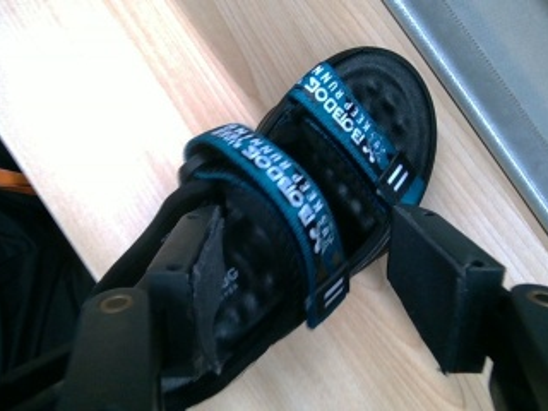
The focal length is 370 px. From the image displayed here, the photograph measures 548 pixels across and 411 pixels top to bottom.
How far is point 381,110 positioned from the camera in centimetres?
16.2

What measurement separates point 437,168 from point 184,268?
16.8 cm

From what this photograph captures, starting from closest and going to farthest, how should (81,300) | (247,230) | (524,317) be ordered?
(524,317), (247,230), (81,300)

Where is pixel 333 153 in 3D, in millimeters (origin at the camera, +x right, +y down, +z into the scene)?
(24, -22, 154)

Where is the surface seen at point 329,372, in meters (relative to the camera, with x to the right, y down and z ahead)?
(0.029, 0.086, 0.191)

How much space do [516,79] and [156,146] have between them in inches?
7.74

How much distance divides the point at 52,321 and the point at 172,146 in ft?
0.567

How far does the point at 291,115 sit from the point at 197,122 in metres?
0.061

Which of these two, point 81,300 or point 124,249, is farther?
point 81,300

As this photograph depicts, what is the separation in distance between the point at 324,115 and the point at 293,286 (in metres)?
0.069

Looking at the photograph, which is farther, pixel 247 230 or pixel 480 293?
pixel 247 230

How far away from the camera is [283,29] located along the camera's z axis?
19.8 cm

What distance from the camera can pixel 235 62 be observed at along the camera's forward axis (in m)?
0.196

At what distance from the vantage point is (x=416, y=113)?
0.531 ft

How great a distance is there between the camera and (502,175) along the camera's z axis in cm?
20.0

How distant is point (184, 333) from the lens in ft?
0.232

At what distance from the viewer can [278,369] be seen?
0.191 meters

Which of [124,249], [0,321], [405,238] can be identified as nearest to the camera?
[405,238]

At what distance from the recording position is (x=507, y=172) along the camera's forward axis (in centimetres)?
19.7

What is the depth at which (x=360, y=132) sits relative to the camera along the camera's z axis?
0.501 feet

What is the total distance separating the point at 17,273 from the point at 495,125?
0.325m

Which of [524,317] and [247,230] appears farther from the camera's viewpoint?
[247,230]

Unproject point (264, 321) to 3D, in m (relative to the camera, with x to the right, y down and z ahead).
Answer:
(-0.003, 0.042, 0.135)
